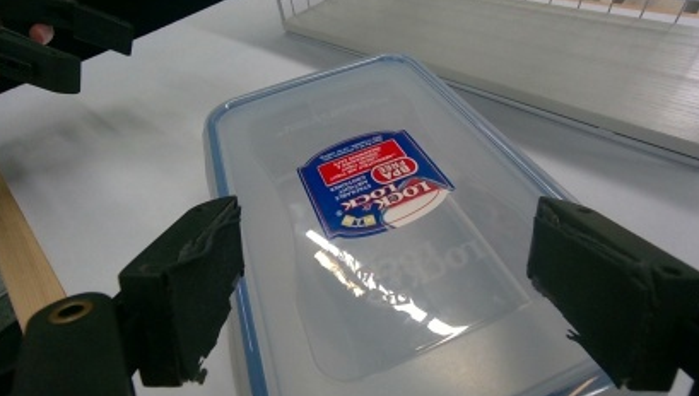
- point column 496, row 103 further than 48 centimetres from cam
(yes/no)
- no
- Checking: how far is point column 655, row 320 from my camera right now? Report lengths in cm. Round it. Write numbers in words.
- six centimetres
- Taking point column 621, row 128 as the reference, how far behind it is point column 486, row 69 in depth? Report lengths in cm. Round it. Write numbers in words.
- six centimetres
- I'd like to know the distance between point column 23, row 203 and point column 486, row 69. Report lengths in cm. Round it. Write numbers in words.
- thirty-seven centimetres
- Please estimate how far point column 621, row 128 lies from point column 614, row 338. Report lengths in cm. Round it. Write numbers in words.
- twenty-two centimetres
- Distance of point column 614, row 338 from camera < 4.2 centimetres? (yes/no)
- no
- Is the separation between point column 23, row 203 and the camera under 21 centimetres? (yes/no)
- no
